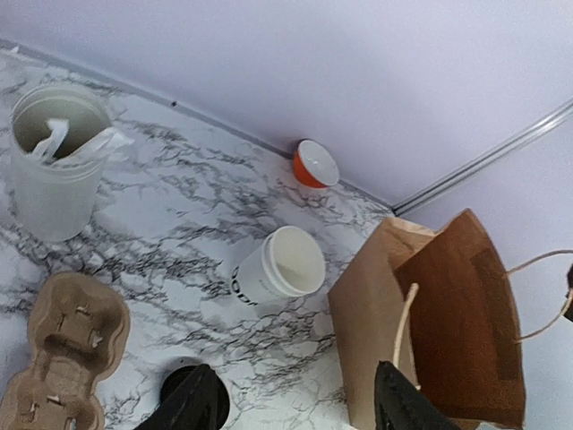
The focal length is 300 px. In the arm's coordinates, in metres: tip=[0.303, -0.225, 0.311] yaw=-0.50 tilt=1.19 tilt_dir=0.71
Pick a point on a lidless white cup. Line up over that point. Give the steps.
Lidless white cup: at (55, 197)
Going straight down, the gripper lands at: (125, 384)
Gap right in the image ≈ -0.128 m
Gap up in the image ≈ 0.136 m
Image right, in the arm's axes = (cos(yaw), sin(yaw)) = (cos(-0.50), sin(-0.50)) = (0.878, -0.479)
Image up, in the arm's axes = (-sin(yaw), cos(yaw)) = (0.479, 0.878)
Move = gap right * image right + gap up * image up = -0.128 * (0.878, -0.479) + 0.136 * (0.479, 0.878) = (-0.047, 0.181) m
Target = tip + move = (0.303, -0.225) + (-0.047, 0.181) = (0.256, -0.044) m
Length of the move = sqrt((-0.047)^2 + 0.181^2) = 0.187 m
Already lined up (within 0.02 m)? 0.187 >= 0.02, so no
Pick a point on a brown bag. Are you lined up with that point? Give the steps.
Brown bag: at (464, 322)
Going straight down, the gripper lands at: (125, 384)
Gap right in the image ≈ 0.296 m
Gap up in the image ≈ 0.069 m
Image right, in the arm's axes = (cos(yaw), sin(yaw)) = (cos(-0.50), sin(-0.50)) = (0.878, -0.479)
Image up, in the arm's axes = (-sin(yaw), cos(yaw)) = (0.479, 0.878)
Move = gap right * image right + gap up * image up = 0.296 * (0.878, -0.479) + 0.069 * (0.479, 0.878) = (0.293, -0.081) m
Target = tip + move = (0.303, -0.225) + (0.293, -0.081) = (0.596, -0.306) m
Length of the move = sqrt(0.293^2 + (-0.081)^2) = 0.304 m
Lined up (within 0.02 m)? 0.304 >= 0.02, so no
